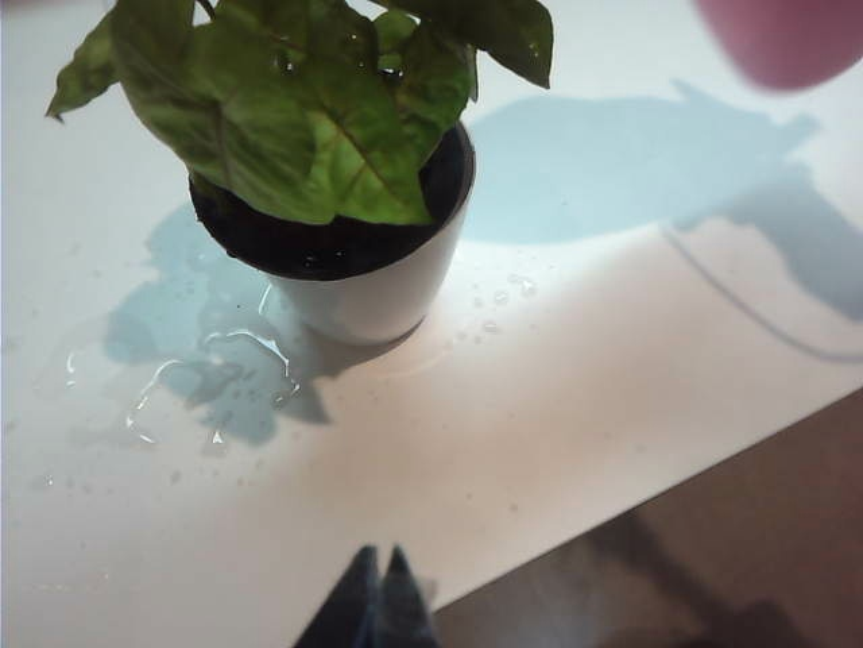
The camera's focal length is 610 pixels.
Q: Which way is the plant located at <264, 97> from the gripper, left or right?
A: left
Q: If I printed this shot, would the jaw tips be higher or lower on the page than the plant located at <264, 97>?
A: lower
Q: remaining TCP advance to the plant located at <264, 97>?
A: approx. 10.4 cm
